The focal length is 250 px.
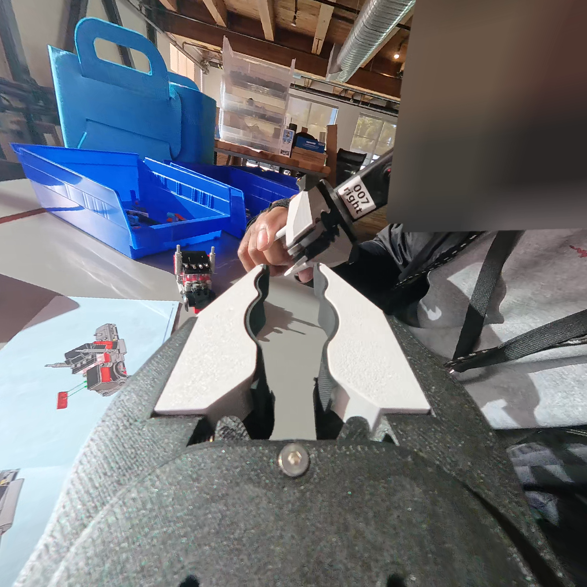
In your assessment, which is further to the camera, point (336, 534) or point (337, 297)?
point (337, 297)

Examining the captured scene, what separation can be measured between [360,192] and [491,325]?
18.6 cm

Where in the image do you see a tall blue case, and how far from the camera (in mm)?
[120, 95], 562 mm

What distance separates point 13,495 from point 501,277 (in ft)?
1.219

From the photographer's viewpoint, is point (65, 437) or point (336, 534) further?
point (65, 437)

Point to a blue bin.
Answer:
[127, 197]

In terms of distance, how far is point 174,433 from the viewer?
58 mm

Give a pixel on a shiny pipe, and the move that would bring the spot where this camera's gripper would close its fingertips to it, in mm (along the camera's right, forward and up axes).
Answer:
[365,31], offset (975, 3182, 3525)

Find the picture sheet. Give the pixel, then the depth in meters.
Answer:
(79, 349), 0.224 meters

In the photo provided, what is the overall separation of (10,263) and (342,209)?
1.350 feet

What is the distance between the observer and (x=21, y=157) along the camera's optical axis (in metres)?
0.403

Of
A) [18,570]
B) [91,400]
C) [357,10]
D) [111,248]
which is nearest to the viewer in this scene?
[18,570]

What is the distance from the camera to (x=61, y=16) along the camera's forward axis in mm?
3857

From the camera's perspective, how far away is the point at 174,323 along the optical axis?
0.281 m

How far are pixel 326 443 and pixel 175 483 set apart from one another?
30 mm

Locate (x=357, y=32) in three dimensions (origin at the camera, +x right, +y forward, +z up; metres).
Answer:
(0.888, 3.432, 3.637)

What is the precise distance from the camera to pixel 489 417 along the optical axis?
0.721ft

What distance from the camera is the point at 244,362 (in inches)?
2.99

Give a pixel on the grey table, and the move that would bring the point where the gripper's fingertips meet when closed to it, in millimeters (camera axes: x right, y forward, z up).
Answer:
(63, 263), offset (-308, 177, 24)

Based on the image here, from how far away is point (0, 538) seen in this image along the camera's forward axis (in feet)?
0.343

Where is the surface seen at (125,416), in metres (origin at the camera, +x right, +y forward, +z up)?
(-0.042, 0.062, -0.031)

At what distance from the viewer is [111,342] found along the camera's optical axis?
0.239 metres
